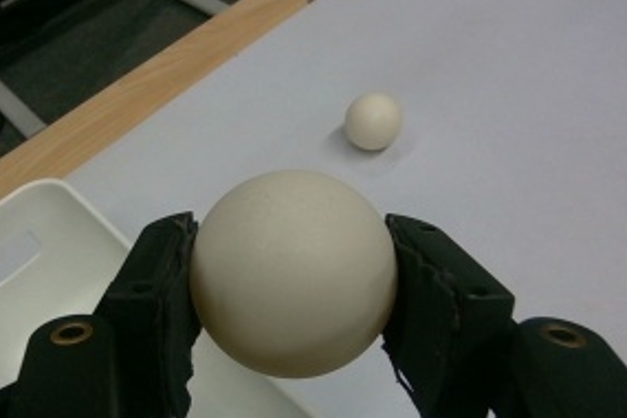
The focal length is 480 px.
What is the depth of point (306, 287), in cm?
7.8
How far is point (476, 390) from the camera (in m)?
0.075
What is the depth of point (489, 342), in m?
0.072
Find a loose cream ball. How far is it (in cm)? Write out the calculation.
Location: (372, 119)
Endpoints: (344, 122), (401, 122)
Apparent size = 401 − 344 = 57 px
Physical size ≈ 3.9 cm
Depth = focal length × physical size ÷ apparent size = 480 × 3.9 ÷ 57 = 32.8 cm
